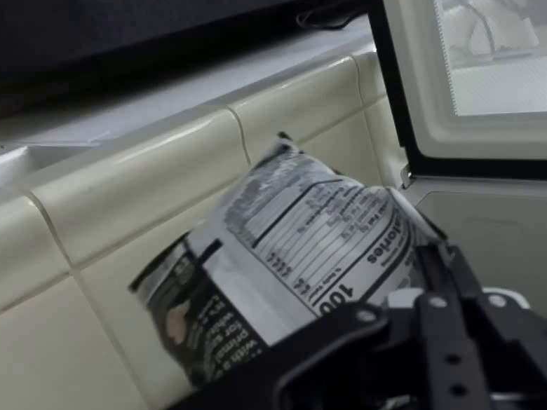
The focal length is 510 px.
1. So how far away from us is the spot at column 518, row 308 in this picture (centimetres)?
11.8
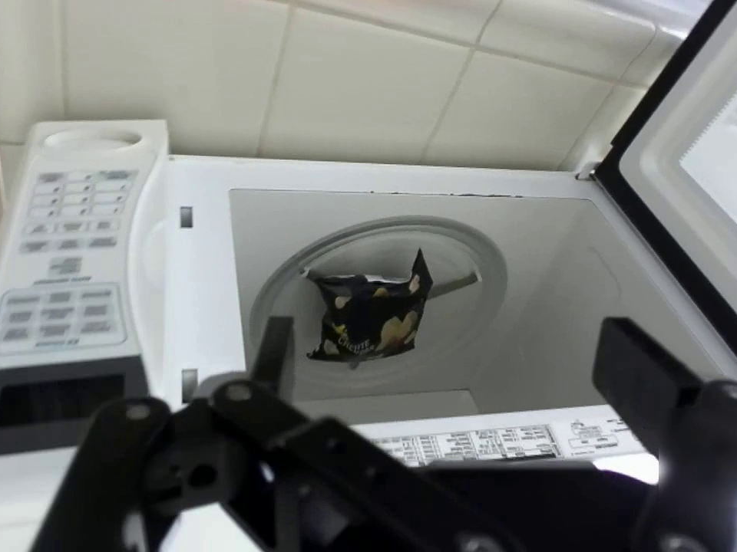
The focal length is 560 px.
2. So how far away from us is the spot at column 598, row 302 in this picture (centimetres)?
55.0
